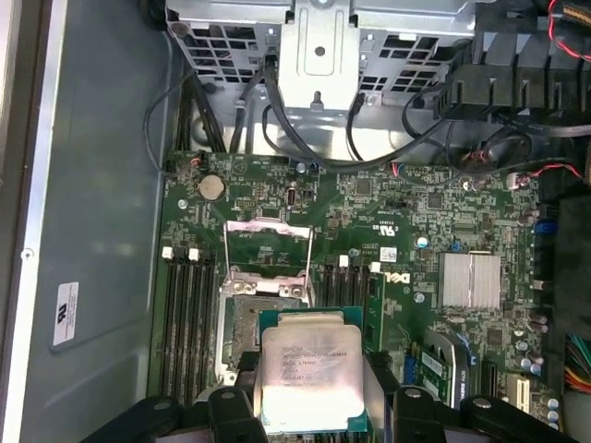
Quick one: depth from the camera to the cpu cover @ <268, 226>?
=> 256 millimeters.
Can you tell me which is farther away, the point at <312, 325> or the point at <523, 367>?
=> The point at <523, 367>.
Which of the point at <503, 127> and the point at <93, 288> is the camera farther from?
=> The point at <503, 127>.
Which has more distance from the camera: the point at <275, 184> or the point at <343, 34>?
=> The point at <275, 184>.
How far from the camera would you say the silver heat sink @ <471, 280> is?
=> 282 millimeters.
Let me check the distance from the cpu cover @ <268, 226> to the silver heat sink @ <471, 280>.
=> 163 millimeters.
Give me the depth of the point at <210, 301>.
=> 290 millimeters.
